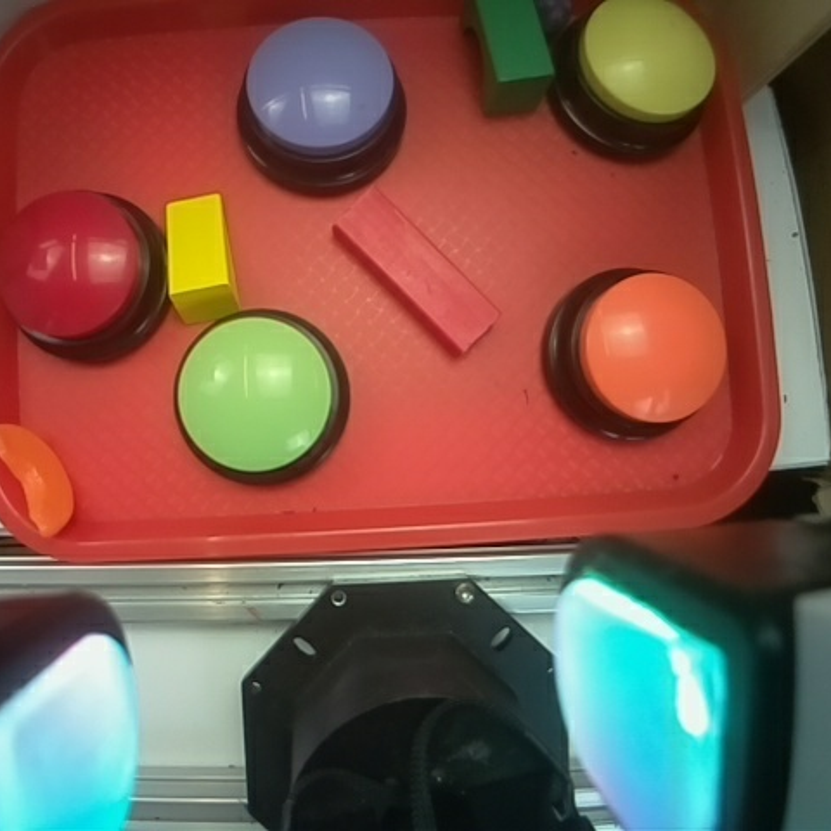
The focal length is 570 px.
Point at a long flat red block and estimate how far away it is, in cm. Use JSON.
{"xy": [416, 267], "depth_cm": 27.7}
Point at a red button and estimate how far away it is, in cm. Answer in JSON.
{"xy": [75, 264], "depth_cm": 26.0}
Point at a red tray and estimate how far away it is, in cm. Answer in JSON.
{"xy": [520, 450], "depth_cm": 29.1}
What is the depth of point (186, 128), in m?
0.30
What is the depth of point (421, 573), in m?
0.28
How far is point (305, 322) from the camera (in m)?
0.28
